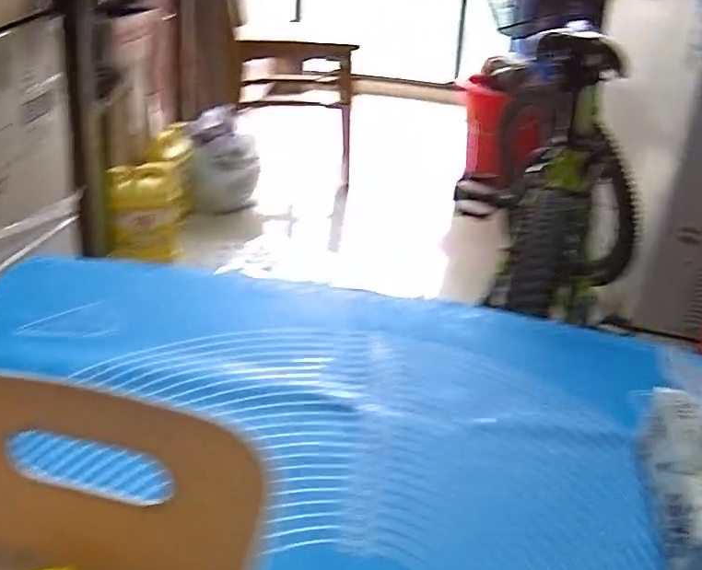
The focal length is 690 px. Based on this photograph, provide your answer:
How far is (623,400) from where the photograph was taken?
501 mm

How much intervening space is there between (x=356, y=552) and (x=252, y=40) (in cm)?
170.7

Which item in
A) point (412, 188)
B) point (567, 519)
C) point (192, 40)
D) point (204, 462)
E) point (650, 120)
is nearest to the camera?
point (204, 462)

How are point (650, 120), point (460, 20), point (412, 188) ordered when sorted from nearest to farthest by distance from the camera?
point (650, 120), point (412, 188), point (460, 20)

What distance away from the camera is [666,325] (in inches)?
57.70

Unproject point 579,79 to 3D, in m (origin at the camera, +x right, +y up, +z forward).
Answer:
(0.309, 0.290, 0.875)

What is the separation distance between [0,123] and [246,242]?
81.8 centimetres

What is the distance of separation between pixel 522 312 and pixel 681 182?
901 mm

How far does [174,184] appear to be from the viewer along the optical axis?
1473mm

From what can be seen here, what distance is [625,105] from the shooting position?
1658 mm

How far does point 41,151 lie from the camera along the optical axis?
41.60 inches

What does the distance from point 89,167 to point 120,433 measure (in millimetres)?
1084

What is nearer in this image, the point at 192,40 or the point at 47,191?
the point at 47,191

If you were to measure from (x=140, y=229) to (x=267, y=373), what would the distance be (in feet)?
3.479

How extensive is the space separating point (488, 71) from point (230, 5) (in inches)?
31.85

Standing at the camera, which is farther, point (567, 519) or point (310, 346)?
point (310, 346)

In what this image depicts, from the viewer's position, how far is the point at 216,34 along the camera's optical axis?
6.054 feet

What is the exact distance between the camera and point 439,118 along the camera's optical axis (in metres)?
2.834

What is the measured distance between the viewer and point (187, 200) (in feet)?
5.657

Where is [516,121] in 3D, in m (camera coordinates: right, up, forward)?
(0.416, 0.425, 1.676)

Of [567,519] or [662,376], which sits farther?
[662,376]

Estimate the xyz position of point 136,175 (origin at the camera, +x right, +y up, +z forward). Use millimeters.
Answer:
(-456, 254, 1452)

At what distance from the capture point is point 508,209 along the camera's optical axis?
107.9 centimetres
